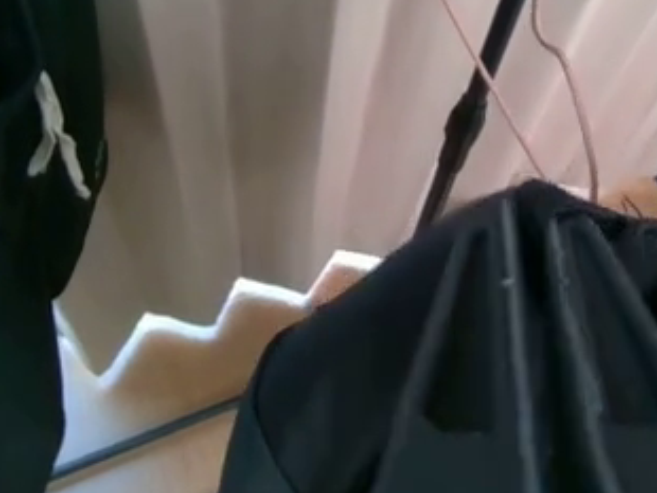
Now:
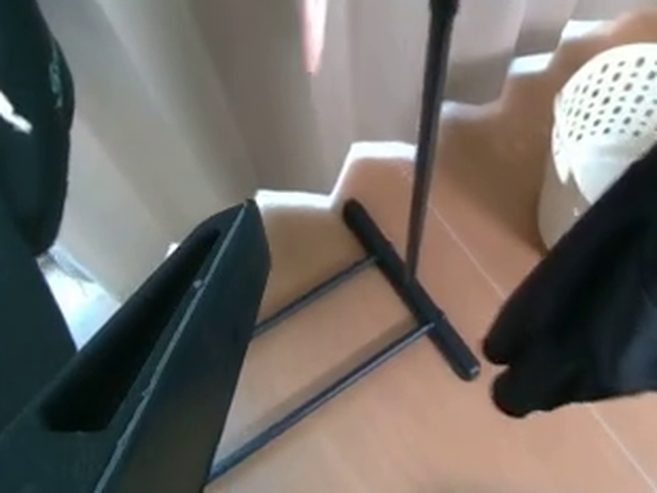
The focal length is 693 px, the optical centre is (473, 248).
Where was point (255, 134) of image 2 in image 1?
[253, 227]
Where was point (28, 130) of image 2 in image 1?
[87, 197]
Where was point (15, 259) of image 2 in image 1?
[36, 301]
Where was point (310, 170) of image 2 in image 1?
[293, 266]
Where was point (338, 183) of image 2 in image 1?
[315, 283]
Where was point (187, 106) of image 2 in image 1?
[202, 193]
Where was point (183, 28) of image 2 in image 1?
[218, 128]
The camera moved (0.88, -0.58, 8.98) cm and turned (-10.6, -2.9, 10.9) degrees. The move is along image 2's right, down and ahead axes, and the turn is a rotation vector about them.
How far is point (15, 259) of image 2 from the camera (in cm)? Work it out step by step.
Same point in image 1: (36, 301)
Lens distortion: small
Without the rotation = (36, 301) rotated by (10.6, 2.9, -10.9) degrees = (92, 249)
Disparity in x = 92 - 15 = 77 px
Pixels from centre = 92 - 473 = -381 px
Depth = (focal length * move right - pixels from centre * move ahead) / disparity = (693 * 0.88 - (-381) * 8.98) / 77 = (609.84 - (-3421.38)) / 77 = 4031.22 / 77 = 52.4 cm
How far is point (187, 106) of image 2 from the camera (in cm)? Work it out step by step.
Same point in image 1: (202, 193)
Lens distortion: small
Without the rotation = (202, 193) rotated by (10.6, 2.9, -10.9) degrees = (218, 114)
Disparity in x = 218 - 187 = 31 px
Pixels from centre = 218 - 473 = -255 px
Depth = (focal length * move right - pixels from centre * move ahead) / disparity = (693 * 0.88 - (-255) * 8.98) / 31 = (609.84 - (-2289.9)) / 31 = 2899.74 / 31 = 93.5 cm
